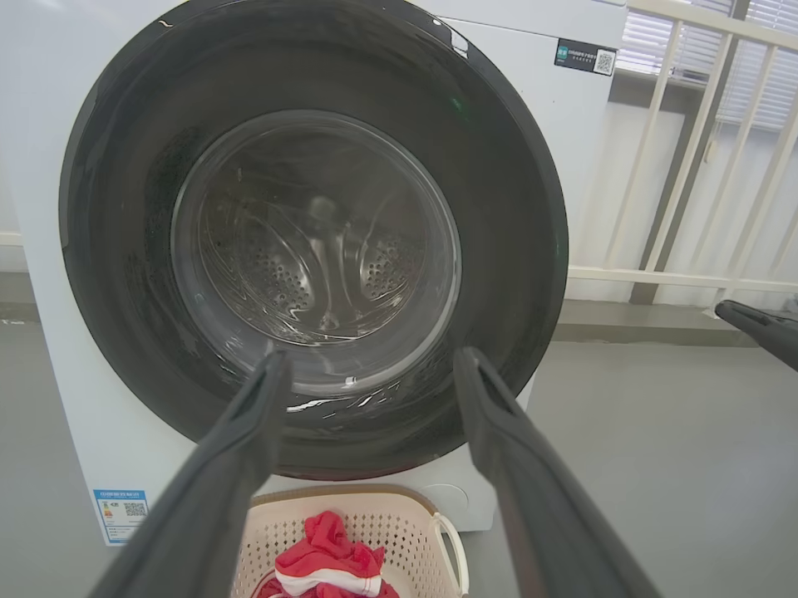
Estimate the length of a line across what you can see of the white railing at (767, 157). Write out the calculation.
True size ≈ 92.7 cm
Opposite edges: (743, 290), (790, 34)
Size in the image = √((790 − 743)² + (290 − 34)²) = 260 px
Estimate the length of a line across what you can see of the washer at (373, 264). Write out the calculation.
True size ≈ 54.4 cm
Opposite edges: (28, 264), (566, 264)
Size in the image = 566 − 28 = 538 px
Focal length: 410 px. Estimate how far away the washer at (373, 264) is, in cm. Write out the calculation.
Distance = focal length × true size / size in the image = 410 × 54.4 / 538 = 41.5 cm
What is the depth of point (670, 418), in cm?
107.3
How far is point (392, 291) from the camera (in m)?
0.495
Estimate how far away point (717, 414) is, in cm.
111.0
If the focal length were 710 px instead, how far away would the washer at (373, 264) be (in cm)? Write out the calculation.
Distance = focal length × true size / size in the image = 710 × 54.4 / 538 = 71.8 cm
